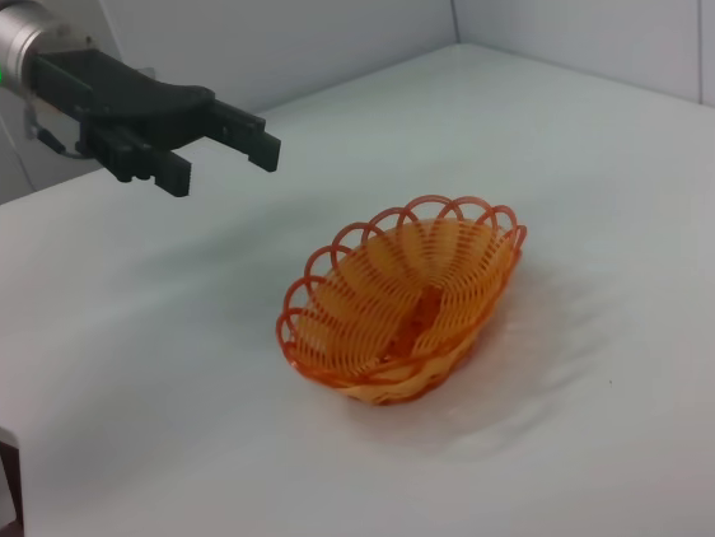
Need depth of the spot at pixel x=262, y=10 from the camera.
36.1 inches
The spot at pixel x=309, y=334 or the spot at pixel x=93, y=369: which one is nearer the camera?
The spot at pixel x=309, y=334
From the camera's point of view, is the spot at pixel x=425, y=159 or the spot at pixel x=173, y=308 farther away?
The spot at pixel x=425, y=159
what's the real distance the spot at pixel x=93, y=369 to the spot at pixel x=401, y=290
8.7 inches
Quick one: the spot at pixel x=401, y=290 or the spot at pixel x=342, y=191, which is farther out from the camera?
The spot at pixel x=342, y=191
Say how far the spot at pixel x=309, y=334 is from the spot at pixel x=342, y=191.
10.2 inches
